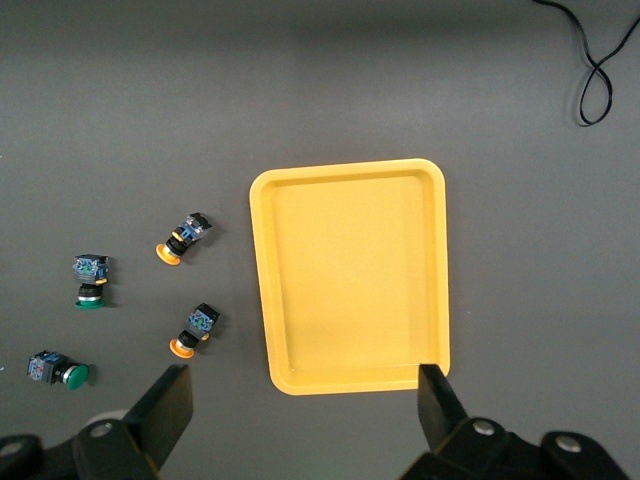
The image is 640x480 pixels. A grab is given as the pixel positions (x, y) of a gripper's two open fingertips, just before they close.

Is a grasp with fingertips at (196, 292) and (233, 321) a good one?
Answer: No

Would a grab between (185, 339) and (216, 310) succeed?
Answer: No

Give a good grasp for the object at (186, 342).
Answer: [[182, 310], [218, 339]]

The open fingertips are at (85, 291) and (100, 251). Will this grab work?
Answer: No

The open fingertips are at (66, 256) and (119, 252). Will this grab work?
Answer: No

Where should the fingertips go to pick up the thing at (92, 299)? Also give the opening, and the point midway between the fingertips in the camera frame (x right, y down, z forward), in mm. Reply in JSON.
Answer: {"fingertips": [[74, 257], [111, 286]], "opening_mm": 70, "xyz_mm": [-351, 46, 587]}

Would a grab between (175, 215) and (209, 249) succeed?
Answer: Yes

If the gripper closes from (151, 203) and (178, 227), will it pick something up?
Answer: No

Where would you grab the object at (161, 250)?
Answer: [[174, 225], [199, 249]]

